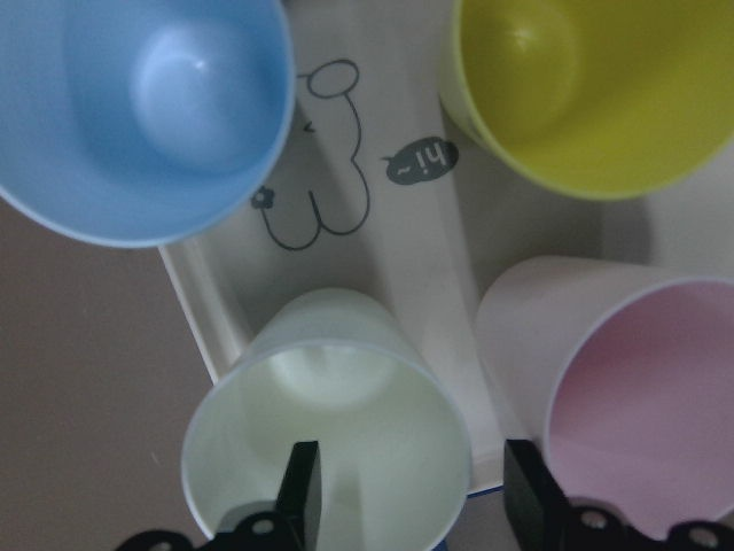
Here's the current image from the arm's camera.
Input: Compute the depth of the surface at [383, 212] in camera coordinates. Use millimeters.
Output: The camera is 209 millimeters from the surface at [383, 212].
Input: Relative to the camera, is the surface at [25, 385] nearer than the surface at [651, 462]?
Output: no
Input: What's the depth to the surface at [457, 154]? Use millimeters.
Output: 204 millimeters, roughly.
